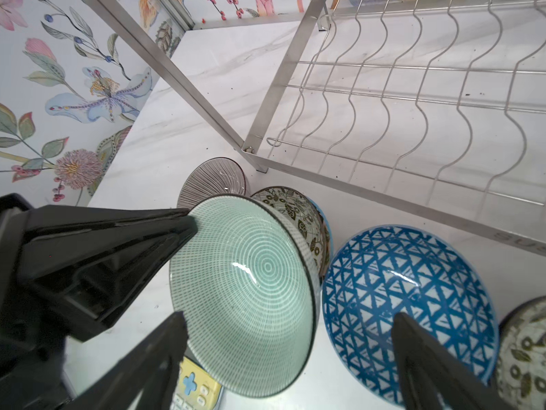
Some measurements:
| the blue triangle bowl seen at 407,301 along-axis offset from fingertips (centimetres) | 8 |
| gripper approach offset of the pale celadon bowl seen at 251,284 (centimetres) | 7 |
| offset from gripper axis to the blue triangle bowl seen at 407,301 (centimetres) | right 11, down 9 |
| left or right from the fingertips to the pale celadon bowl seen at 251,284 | left |
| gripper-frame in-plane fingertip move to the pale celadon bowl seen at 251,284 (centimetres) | left 3, down 5 |
